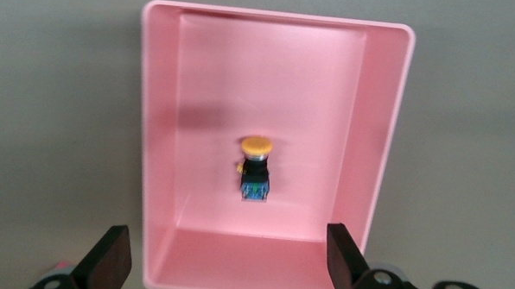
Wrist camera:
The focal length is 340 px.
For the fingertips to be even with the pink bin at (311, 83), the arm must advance 25.3 centimeters.
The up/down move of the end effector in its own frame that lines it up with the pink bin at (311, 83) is 6.2 centimeters up.
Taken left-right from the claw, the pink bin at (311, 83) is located 8.7 centimeters right.
